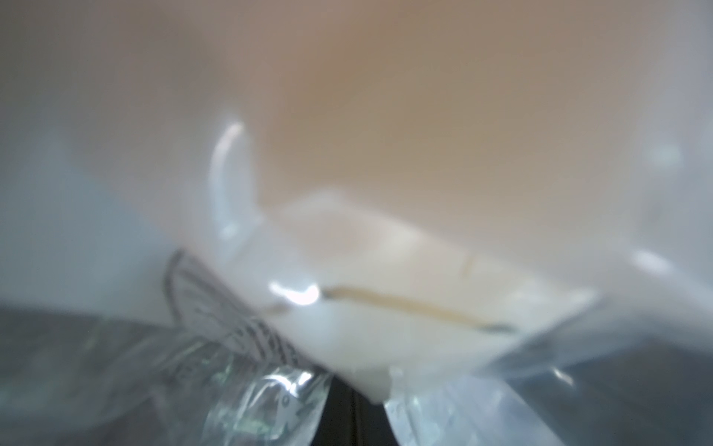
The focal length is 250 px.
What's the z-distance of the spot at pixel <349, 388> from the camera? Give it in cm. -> Looks like 7.3 cm.
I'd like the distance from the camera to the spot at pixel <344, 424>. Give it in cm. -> 6.1 cm.
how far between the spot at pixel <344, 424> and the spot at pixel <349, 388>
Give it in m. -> About 0.012 m.
